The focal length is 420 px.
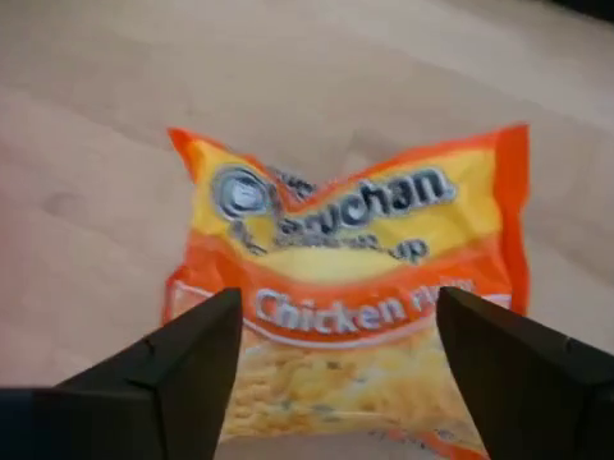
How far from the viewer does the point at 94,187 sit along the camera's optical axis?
0.598 ft

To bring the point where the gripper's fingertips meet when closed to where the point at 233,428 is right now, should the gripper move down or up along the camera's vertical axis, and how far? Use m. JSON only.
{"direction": "down", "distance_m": 0.053}

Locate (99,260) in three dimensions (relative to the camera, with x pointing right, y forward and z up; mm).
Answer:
(-89, 173, -13)

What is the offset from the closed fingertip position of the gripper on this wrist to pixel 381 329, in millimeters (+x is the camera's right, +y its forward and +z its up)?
(20, 48, -19)

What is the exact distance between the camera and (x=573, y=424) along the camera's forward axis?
0.061 m

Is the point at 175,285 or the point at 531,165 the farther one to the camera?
the point at 531,165

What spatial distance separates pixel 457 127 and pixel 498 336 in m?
0.143

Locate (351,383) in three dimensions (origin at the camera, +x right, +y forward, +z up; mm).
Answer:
(16, 151, -57)

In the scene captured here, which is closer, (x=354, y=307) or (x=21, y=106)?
(x=354, y=307)

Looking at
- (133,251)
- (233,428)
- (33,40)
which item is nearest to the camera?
(233,428)

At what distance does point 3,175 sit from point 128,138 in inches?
2.28

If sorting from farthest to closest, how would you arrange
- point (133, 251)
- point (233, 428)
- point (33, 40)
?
point (33, 40)
point (133, 251)
point (233, 428)

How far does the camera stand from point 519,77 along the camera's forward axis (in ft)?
0.682

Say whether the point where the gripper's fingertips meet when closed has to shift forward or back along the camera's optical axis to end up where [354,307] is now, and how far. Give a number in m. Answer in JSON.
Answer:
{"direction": "forward", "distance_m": 0.050}

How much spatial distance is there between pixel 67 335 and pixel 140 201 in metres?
0.063

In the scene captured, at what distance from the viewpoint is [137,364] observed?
0.063m

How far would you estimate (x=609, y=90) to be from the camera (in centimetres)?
20.8

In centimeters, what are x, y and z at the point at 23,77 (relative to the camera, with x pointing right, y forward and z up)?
(-13.9, 19.7, 7.5)

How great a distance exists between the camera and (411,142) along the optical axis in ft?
0.639

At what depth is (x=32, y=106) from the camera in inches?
7.59

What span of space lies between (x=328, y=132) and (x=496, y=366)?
0.455ft

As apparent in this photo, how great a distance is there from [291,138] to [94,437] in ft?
0.539

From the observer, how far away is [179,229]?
17.8cm

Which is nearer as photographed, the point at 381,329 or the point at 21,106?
the point at 381,329

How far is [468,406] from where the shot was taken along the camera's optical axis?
3.58 inches

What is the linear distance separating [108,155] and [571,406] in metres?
0.191

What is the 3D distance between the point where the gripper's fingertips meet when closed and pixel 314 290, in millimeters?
51
